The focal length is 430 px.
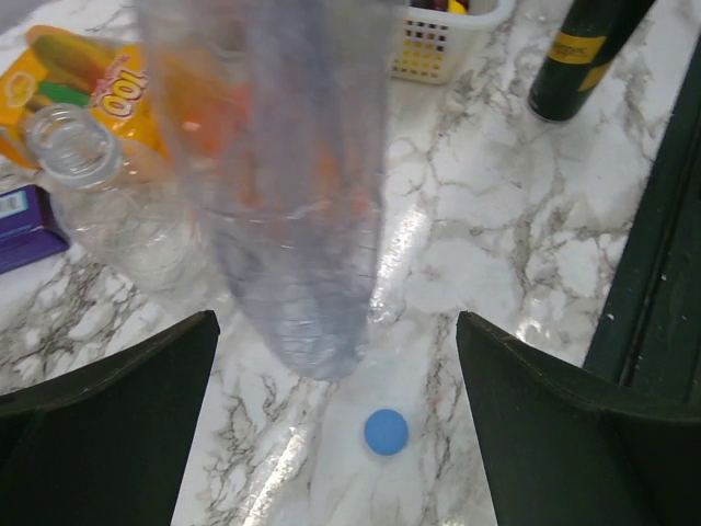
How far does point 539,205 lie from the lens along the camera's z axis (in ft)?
1.32

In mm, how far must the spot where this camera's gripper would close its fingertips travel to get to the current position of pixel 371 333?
208

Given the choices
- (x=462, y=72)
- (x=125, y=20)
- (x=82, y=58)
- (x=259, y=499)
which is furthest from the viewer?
(x=125, y=20)

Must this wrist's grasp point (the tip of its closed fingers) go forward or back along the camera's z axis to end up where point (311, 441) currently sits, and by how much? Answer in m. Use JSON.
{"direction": "forward", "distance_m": 0.170}

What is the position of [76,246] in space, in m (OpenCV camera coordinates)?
(-0.250, -0.020, 0.383)

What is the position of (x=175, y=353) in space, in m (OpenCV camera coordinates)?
(-0.048, 0.023, 0.116)

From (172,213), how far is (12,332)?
237 mm

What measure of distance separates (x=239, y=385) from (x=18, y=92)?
31.4 centimetres

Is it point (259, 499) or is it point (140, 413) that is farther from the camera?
point (259, 499)

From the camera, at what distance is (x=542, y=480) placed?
0.273 ft

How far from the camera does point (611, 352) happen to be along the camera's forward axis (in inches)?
13.89

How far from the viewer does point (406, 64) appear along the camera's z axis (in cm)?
43.1

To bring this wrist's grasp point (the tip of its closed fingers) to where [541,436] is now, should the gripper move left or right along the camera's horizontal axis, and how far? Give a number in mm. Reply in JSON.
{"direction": "right", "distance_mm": 43}

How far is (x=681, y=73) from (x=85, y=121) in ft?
1.91

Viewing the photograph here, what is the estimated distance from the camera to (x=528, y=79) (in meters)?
0.47

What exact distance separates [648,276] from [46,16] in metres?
0.71

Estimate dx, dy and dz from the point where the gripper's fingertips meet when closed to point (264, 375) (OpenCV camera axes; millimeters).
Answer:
(-64, 66, 189)

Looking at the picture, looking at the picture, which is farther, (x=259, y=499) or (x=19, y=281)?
(x=19, y=281)

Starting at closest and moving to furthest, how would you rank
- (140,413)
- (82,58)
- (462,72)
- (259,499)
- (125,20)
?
(140,413), (259,499), (82,58), (462,72), (125,20)

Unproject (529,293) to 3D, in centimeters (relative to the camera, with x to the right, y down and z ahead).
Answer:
(15.1, 2.1, 36.8)

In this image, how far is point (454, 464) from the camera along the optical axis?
31.3cm

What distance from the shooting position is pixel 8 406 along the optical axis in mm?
72

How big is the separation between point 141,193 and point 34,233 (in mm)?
212

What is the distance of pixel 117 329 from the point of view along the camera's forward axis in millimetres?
352

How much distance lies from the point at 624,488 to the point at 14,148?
19.42 inches

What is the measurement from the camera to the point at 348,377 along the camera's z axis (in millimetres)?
338

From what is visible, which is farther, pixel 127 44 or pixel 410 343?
pixel 127 44
